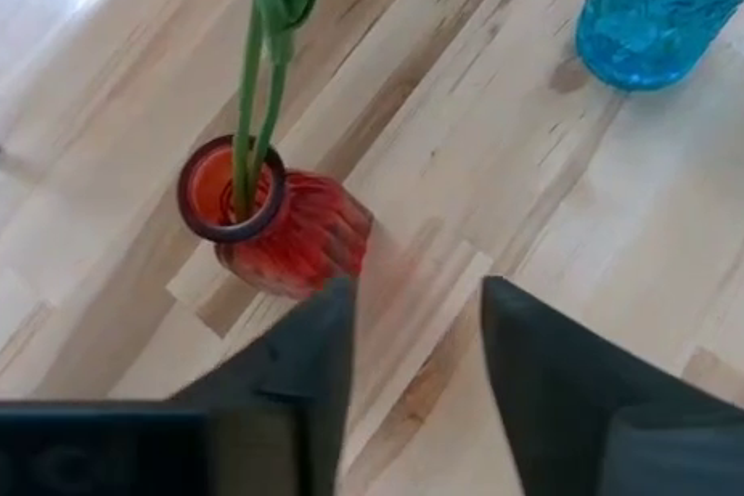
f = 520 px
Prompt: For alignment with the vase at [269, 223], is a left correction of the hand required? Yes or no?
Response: Yes.

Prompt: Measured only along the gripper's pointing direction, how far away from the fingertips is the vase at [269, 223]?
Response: 62 mm.

